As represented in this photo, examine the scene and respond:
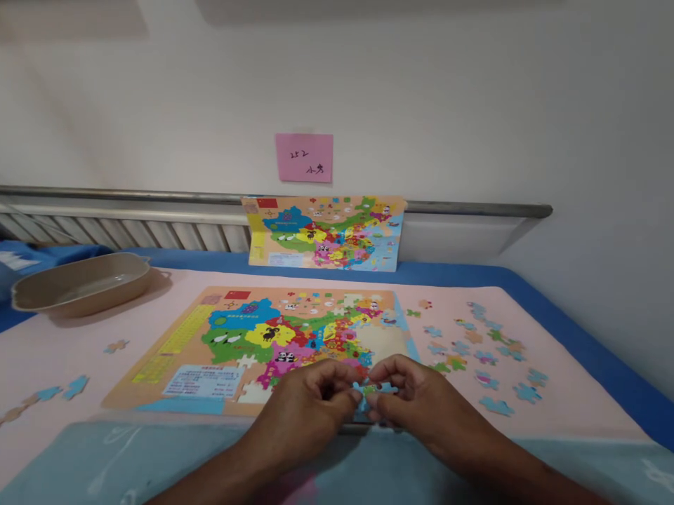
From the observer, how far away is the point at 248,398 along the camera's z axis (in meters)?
0.30

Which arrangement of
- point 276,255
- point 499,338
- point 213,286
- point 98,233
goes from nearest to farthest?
point 499,338 < point 213,286 < point 276,255 < point 98,233

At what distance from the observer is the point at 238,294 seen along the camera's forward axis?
1.671ft

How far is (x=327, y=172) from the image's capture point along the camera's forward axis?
592mm

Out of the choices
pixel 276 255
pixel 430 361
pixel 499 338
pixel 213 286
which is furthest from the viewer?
pixel 276 255

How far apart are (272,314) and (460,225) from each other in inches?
23.61

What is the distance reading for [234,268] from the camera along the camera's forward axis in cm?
64.2

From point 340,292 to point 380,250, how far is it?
0.20 m

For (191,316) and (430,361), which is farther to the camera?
(191,316)

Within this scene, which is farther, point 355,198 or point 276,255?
point 276,255

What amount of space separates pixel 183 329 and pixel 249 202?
419 mm

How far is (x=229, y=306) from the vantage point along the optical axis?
0.47 m

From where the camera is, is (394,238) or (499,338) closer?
(499,338)

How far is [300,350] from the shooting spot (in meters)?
0.37

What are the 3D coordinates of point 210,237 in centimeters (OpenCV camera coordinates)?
(-42.1, -6.6, 71.6)

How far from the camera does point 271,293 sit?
51.6cm

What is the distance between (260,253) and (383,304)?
398 millimetres

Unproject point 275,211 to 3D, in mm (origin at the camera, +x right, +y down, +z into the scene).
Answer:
(-167, -149, 593)

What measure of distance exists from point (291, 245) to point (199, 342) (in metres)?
0.38

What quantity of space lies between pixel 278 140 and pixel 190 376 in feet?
2.16

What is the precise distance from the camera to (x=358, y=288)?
1.778 feet

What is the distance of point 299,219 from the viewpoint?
0.61 meters

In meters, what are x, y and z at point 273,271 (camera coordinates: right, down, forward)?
(-0.186, 0.076, 0.636)
